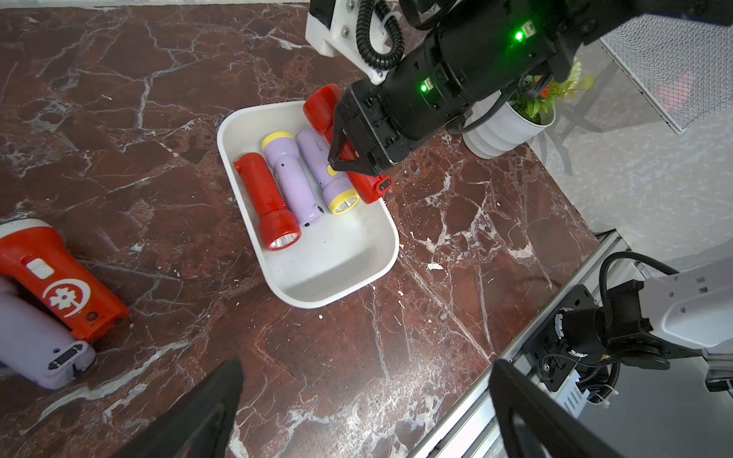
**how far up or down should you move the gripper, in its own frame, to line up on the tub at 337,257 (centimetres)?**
down: 10.7

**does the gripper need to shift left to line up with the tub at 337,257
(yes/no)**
Yes

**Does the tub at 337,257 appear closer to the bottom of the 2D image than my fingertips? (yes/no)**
No

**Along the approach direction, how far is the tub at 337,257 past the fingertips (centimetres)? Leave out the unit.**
23.8

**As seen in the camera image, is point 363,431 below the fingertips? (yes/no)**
Yes

